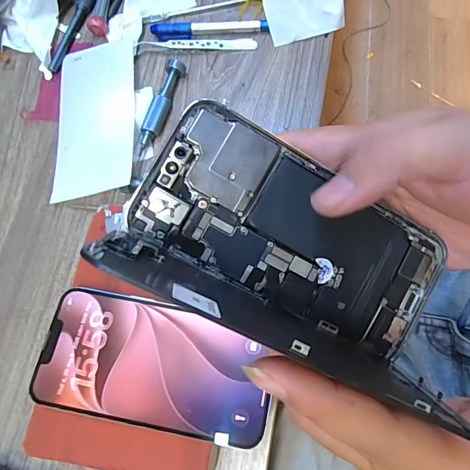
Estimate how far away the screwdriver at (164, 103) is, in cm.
34.6
